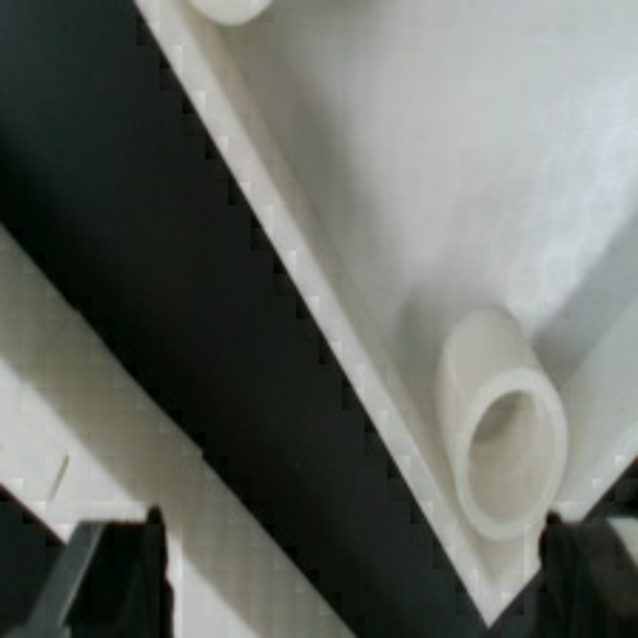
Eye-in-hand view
Looking through the camera, the white strip at pixel (86, 400) is about 5.4 in away.
Given point (254, 203) and the round socket at pixel (508, 428), the farther one from the lens is the round socket at pixel (508, 428).
Point (286, 442) sits 6.3 in from the camera.
